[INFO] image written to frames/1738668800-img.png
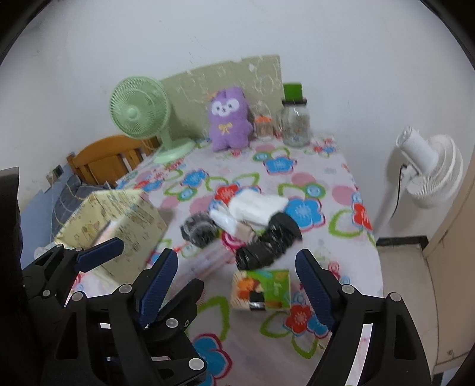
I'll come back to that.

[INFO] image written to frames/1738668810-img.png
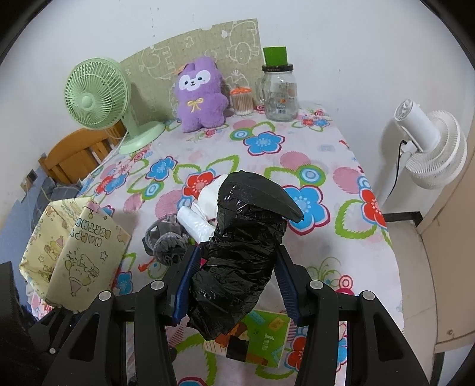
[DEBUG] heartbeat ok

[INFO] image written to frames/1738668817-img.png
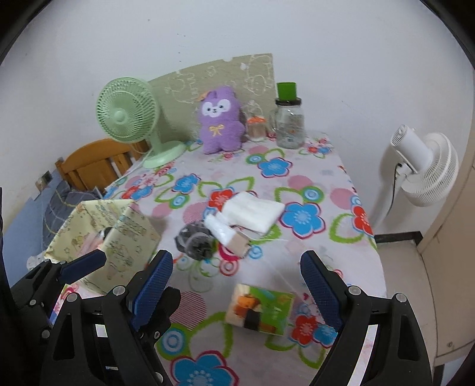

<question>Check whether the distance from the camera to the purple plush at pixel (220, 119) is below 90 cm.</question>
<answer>Yep</answer>
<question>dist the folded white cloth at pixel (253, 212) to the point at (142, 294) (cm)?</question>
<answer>~23.7 cm</answer>
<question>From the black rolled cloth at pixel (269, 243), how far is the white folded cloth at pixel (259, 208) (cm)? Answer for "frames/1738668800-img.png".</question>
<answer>~7.5 cm</answer>
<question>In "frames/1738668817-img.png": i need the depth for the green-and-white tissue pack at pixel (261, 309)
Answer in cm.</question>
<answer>~18.0 cm</answer>
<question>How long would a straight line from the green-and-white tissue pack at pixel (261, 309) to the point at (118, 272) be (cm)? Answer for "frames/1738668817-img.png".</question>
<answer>~20.1 cm</answer>
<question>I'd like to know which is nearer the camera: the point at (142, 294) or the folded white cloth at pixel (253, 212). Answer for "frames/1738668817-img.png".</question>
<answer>The point at (142, 294)</answer>
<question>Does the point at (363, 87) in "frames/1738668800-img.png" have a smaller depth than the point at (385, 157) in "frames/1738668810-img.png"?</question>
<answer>Yep</answer>
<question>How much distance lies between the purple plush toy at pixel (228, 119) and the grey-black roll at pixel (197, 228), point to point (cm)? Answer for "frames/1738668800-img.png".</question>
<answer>~37.7 cm</answer>
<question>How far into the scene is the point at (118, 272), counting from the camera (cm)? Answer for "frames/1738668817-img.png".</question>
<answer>~20.9 cm</answer>
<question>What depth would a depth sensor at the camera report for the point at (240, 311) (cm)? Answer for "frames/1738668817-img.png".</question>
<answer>~18.4 cm</answer>
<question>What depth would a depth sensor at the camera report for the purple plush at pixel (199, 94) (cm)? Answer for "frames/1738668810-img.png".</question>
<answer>~39.3 cm</answer>
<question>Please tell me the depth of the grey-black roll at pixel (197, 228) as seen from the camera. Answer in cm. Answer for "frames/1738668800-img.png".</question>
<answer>~28.0 cm</answer>
